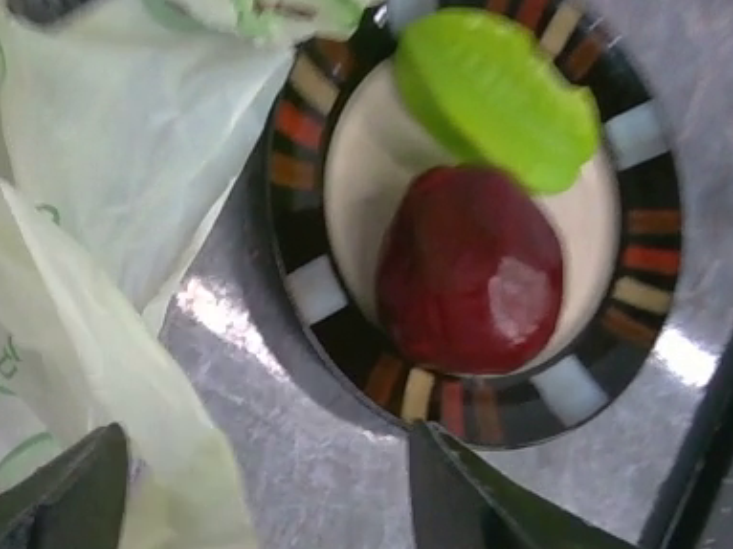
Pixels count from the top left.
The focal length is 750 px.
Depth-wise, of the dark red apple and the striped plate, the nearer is the dark red apple.
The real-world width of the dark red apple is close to 7 cm.
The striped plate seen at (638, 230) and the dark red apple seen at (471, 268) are 15 cm apart.
